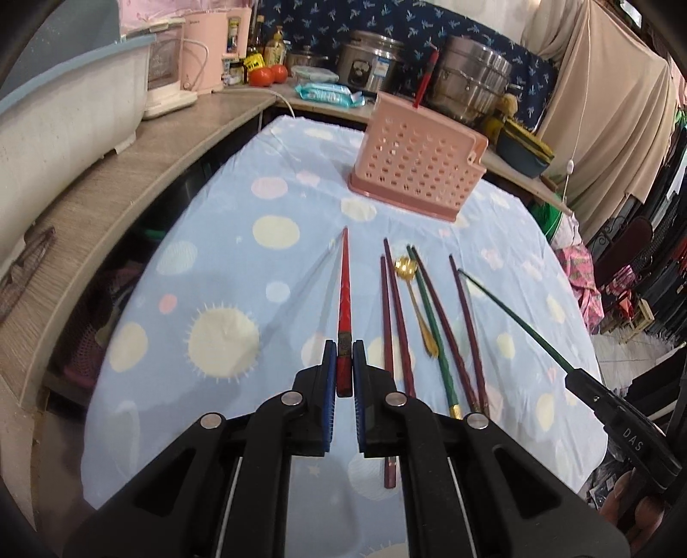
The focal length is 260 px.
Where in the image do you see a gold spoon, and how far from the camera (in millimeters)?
(414,300), 276 millimeters

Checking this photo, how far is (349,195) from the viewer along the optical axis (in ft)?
1.169

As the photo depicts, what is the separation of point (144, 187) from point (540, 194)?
3.382 feet

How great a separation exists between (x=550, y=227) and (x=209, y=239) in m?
1.162

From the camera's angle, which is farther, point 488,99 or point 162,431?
point 488,99

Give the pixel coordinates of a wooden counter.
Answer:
(112, 189)

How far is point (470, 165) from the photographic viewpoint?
0.323 m

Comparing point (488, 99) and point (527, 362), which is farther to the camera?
point (488, 99)

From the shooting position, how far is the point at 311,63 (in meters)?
0.815

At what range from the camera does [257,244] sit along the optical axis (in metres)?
0.268

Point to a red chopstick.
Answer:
(344, 292)

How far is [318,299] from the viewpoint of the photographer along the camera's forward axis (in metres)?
0.246

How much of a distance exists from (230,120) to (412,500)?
510 mm

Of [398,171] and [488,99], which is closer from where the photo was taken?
[398,171]

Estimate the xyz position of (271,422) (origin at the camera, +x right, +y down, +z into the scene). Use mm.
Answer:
(-20, 40, 63)

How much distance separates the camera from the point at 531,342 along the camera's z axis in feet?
0.923

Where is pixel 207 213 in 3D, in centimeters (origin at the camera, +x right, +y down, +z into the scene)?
(-16.3, -7.8, 27.9)

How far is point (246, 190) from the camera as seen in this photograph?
1.040 ft

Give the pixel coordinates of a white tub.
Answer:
(56, 102)

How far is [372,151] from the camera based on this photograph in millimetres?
325

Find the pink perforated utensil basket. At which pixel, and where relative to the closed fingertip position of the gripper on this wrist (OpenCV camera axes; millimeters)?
[414, 156], offset (95, -199, 190)

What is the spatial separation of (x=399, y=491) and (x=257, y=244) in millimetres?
269

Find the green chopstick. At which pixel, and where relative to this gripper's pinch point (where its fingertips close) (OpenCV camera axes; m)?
(511,313), offset (0.223, 0.013, 0.168)
